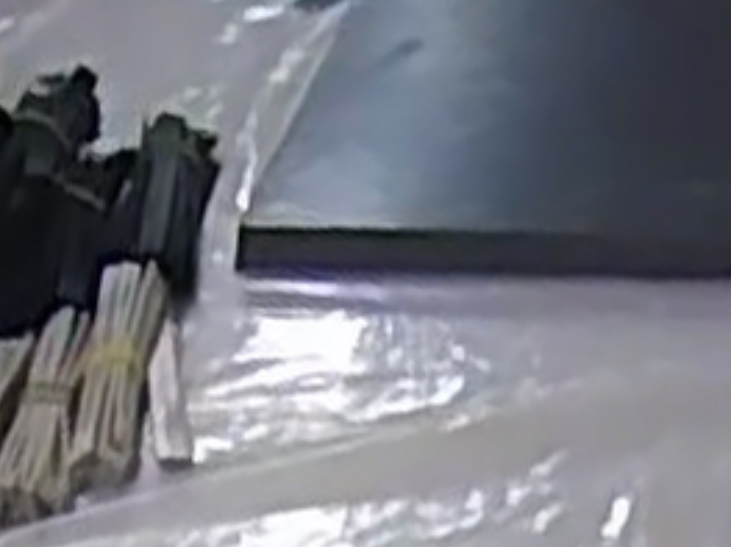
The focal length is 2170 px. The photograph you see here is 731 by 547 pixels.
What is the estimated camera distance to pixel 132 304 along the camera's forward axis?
2.712 feet

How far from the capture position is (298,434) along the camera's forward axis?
78.1 centimetres

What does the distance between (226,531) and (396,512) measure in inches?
2.25

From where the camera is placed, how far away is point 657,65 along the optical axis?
3.364 ft

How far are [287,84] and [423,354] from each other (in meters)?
0.259

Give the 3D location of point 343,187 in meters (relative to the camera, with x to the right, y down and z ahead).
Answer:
(-0.009, -0.035, 0.890)

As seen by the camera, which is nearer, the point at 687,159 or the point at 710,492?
the point at 710,492

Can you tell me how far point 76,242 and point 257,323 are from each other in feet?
0.252

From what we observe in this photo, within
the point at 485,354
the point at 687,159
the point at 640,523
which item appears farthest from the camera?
the point at 687,159

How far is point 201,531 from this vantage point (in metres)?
0.738

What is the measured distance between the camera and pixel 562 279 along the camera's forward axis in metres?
0.855

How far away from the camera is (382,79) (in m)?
1.003

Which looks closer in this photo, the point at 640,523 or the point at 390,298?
the point at 640,523

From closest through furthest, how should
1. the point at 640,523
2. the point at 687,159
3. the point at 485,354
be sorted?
the point at 640,523
the point at 485,354
the point at 687,159

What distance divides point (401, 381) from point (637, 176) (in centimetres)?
15.8

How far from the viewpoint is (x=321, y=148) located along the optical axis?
92.1cm

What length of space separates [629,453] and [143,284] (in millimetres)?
206

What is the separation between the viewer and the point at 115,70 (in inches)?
43.25

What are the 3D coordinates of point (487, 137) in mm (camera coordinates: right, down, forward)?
(53, -59, 939)

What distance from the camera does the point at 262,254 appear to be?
0.879m

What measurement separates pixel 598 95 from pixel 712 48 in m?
0.083

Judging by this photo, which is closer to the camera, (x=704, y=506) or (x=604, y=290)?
(x=704, y=506)

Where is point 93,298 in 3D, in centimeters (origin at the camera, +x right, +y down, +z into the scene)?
(-10.3, 0.9, 83.9)
